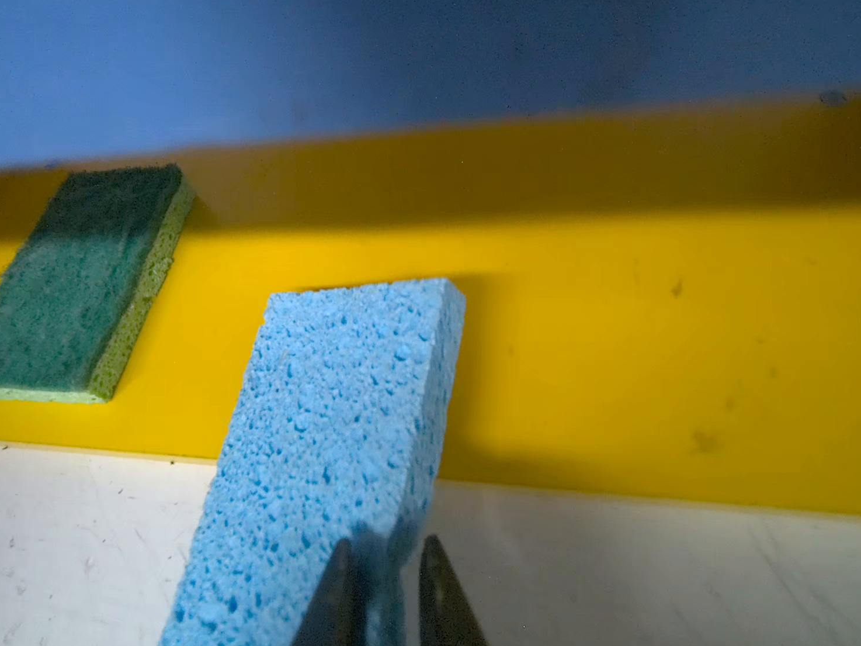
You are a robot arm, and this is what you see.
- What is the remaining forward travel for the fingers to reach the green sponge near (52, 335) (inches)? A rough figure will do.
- Only counting the approach direction, the green sponge near (52, 335) is forward of the fingertip plane by 3in.
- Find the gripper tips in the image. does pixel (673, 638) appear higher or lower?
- Pixel (673, 638) is lower in the image.
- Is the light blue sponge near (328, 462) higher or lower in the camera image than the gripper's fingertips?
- The light blue sponge near (328, 462) is higher in the camera image.
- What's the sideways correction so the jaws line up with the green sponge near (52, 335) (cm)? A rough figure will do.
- In the left-right direction, the green sponge near (52, 335) is displaced from the claw by 14cm left.
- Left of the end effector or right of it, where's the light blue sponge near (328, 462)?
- With respect to the fingers, the light blue sponge near (328, 462) is located on the left.
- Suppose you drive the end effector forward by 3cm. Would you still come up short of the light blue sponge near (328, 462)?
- No
